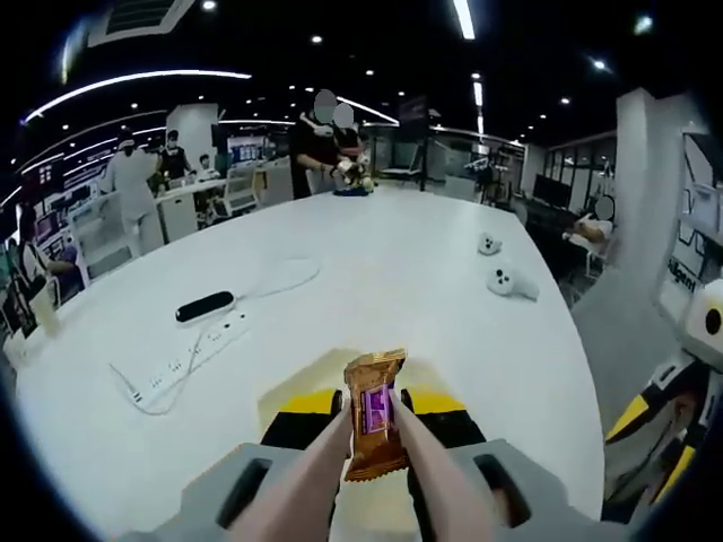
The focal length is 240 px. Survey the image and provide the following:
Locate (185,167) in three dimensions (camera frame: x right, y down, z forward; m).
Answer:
(-2.698, -1.640, 2.508)

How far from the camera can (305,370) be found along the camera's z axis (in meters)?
0.24

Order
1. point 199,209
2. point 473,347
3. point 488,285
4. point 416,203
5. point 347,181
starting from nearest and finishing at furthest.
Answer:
point 473,347 < point 488,285 < point 416,203 < point 347,181 < point 199,209

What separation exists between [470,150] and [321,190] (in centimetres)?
497.8

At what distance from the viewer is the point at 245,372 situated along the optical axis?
0.26 meters

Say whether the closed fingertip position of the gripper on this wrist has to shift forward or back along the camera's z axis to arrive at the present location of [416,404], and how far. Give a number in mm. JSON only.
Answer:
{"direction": "back", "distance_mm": 39}

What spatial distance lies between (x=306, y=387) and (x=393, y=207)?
39.81 inches

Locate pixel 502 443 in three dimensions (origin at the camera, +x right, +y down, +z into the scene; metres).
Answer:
(0.040, 0.049, 0.050)

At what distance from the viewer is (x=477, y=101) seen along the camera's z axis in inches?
131.62

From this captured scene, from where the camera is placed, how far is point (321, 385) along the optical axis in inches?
9.92

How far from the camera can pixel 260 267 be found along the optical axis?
511 millimetres

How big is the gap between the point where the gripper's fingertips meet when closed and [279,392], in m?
0.14

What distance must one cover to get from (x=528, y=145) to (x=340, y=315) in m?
6.58

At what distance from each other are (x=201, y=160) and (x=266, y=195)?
158.3 cm

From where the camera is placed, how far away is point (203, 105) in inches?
123.50

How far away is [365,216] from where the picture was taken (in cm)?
92.9

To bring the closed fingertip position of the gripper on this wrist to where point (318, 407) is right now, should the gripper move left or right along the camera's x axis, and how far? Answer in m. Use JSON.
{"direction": "left", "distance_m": 0.017}

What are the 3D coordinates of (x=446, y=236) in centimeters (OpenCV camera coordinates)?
(27.4, -14.2, 78.3)

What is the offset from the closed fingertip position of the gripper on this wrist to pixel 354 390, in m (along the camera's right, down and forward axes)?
(-0.004, 0.003, -0.020)

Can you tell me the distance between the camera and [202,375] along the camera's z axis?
0.792 feet

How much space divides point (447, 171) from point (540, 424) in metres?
5.48

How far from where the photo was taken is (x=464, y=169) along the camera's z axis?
4.62 metres

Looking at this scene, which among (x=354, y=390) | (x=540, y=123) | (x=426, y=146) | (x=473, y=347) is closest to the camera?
(x=354, y=390)

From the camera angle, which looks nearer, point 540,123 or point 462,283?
point 462,283

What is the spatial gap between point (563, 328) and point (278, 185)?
15.418 feet

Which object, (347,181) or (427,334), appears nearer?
(427,334)

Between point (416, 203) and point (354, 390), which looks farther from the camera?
point (416, 203)
